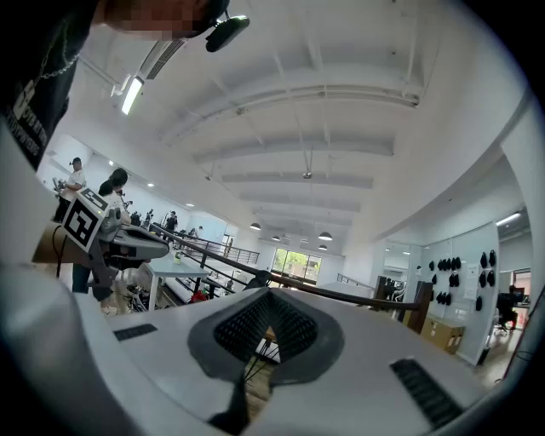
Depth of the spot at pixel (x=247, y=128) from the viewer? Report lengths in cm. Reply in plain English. It's about 247 centimeters away.
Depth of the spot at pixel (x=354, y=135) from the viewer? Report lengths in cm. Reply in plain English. It's about 198 centimeters away.
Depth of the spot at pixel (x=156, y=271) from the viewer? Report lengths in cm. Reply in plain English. It's about 102 centimeters away.
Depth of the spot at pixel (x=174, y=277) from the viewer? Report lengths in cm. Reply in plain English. It's about 121 centimeters away.
